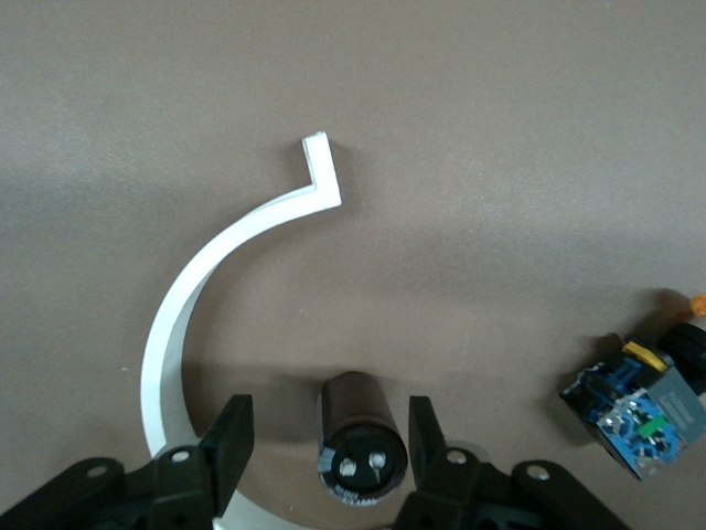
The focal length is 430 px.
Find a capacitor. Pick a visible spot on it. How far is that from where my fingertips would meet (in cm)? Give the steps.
Where the fingertips would meet: at (329, 431), depth ≈ 16.4 cm
Capacitor: at (361, 446), depth ≈ 13.6 cm
Forward = object depth − fingertip depth = 13.6 − 16.4 = -2.8 cm
Right of the fingertips ≈ 1.2 cm
Down from the fingertips ≈ -0.6 cm
Total distance = √(forward² + right² + down²) = √((-2.8)² + 1.2² + (-0.6)²) = 3.1 cm
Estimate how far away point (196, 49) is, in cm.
16.0
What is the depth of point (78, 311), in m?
0.170
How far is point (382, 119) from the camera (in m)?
0.170
